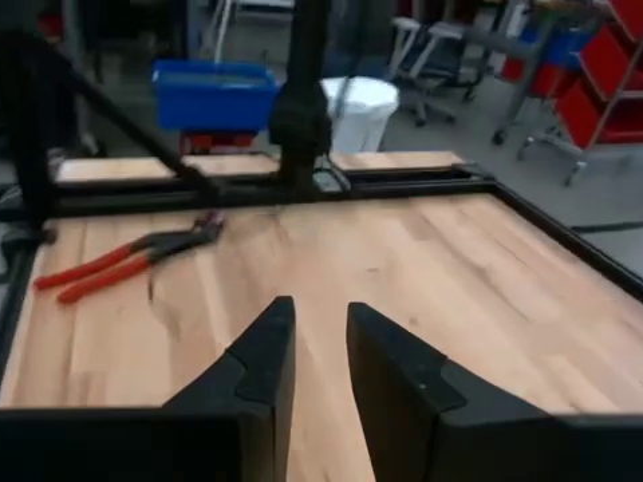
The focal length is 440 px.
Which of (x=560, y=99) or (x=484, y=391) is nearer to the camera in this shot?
(x=484, y=391)

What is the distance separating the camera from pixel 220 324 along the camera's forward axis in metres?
0.437

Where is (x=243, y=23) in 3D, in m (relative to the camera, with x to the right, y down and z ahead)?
(-0.841, -2.326, 4.566)

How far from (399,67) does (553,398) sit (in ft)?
10.823

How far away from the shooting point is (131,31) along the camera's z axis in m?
2.902

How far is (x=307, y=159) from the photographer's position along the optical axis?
63.8 centimetres

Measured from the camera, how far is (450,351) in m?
0.458

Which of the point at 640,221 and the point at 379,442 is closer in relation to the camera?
the point at 379,442

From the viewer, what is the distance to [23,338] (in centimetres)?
38.0

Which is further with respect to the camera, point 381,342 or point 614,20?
point 614,20

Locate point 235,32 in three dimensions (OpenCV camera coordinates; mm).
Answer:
(-904, -2170, 4445)

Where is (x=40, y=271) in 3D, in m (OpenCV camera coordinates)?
(-0.316, 0.034, 0.459)

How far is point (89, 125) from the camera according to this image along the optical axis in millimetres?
2361

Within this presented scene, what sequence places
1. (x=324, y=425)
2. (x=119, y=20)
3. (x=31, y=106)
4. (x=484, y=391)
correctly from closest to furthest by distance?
(x=484, y=391) < (x=324, y=425) < (x=31, y=106) < (x=119, y=20)

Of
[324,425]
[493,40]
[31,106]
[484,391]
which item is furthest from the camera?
[493,40]

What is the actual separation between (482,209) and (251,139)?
154.6 centimetres

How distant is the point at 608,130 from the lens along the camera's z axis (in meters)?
2.848

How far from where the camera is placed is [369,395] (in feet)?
0.287

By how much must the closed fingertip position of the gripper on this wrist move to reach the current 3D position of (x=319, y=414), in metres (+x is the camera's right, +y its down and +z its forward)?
(-0.003, 0.130, 0.262)

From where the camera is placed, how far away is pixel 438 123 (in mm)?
3658

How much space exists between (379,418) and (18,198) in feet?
1.974

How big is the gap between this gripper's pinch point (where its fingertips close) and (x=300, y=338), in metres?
0.341

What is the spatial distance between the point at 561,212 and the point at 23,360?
109.51 inches

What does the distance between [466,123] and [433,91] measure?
0.590 m

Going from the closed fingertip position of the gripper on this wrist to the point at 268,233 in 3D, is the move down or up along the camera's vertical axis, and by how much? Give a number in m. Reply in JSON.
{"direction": "up", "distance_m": 0.029}

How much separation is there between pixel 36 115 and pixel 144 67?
2.664 m

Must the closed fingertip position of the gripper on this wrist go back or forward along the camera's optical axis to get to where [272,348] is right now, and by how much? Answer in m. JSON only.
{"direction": "back", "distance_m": 0.034}
